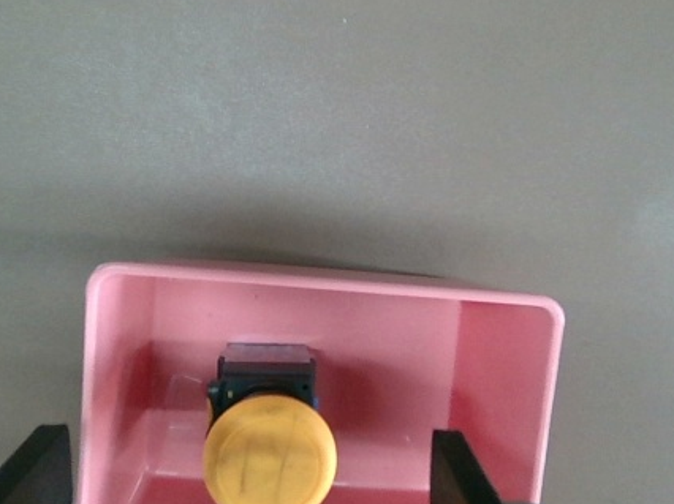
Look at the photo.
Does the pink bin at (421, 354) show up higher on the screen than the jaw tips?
Yes
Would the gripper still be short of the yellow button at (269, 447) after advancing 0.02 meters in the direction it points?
No
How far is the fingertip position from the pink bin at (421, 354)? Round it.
0.11 meters
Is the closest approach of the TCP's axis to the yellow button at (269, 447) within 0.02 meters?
Yes
